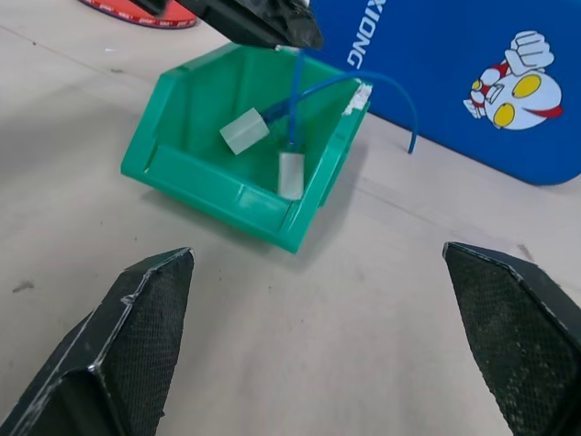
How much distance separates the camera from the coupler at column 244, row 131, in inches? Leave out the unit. 10.1
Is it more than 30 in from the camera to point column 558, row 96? no
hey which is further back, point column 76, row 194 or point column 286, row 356 point column 76, row 194
